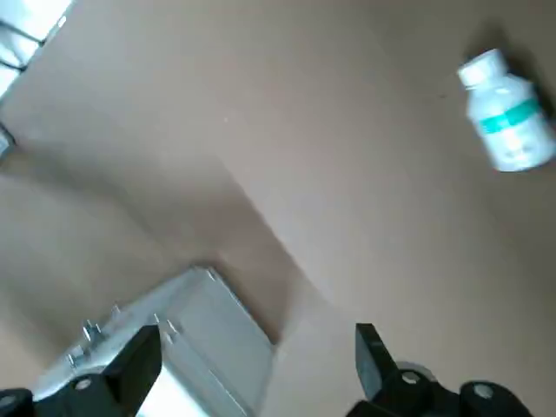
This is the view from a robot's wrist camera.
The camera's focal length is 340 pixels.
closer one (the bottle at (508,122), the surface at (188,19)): the bottle at (508,122)
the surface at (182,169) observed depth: 391 mm
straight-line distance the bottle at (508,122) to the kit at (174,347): 351 mm
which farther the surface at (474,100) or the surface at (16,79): the surface at (16,79)
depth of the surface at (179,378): 296 mm
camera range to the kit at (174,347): 307 mm
